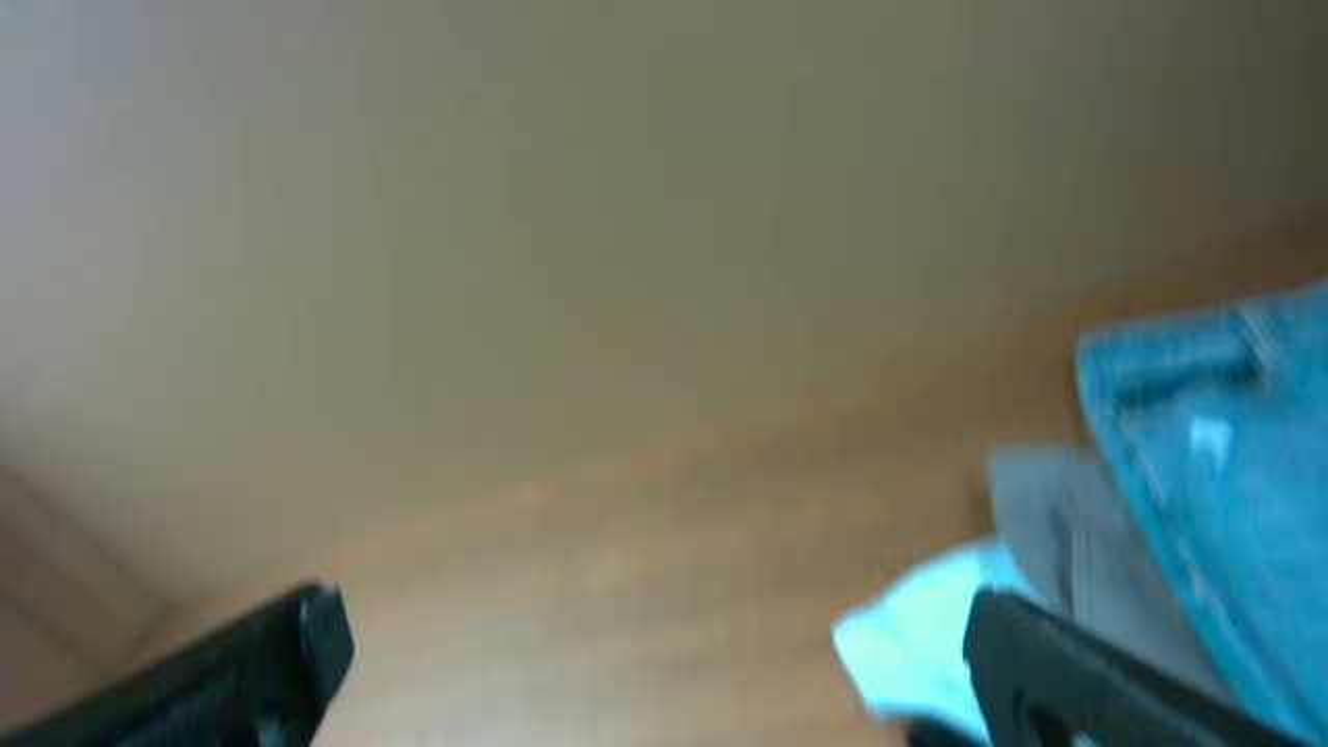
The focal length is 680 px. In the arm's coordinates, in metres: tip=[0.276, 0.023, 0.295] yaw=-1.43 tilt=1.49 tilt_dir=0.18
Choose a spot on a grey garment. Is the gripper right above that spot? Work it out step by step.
Grey garment: at (1067, 528)
Going straight down, the gripper lands: below the image
Gap right in the image ≈ 0.124 m
Gap up in the image ≈ 0.217 m
Image right, in the arm's axes = (cos(yaw), sin(yaw)) = (cos(-1.43), sin(-1.43)) = (0.140, -0.990)
Image up, in the arm's axes = (-sin(yaw), cos(yaw)) = (0.990, 0.140)
Move = gap right * image right + gap up * image up = 0.124 * (0.140, -0.990) + 0.217 * (0.990, 0.140) = (0.232, -0.092) m
Goal = tip + move = (0.276, 0.023) + (0.232, -0.092) = (0.508, -0.069) m
Distance to move = sqrt(0.232^2 + (-0.092)^2) = 0.250 m
Lined up (within 0.02 m)? 0.250 >= 0.02, so no
